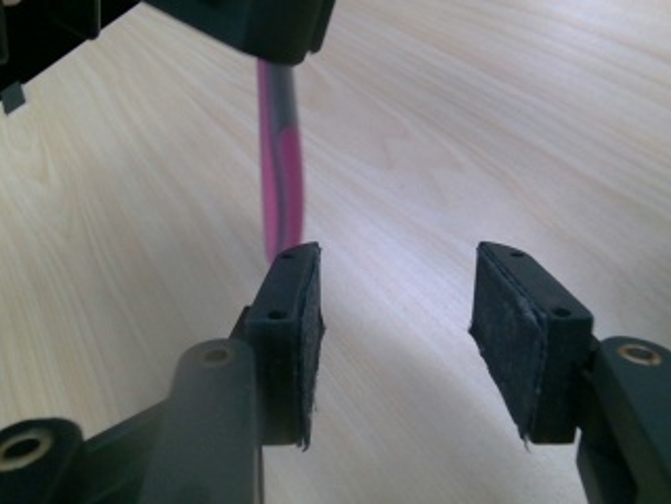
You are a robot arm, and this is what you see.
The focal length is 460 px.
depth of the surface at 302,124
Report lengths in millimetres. ~282 millimetres
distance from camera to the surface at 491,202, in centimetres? ~20.8 centimetres
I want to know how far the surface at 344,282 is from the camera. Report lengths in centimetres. ~21.2 centimetres
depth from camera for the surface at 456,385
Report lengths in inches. ~6.8 inches
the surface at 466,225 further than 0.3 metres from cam no
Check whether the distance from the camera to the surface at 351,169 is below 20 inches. yes
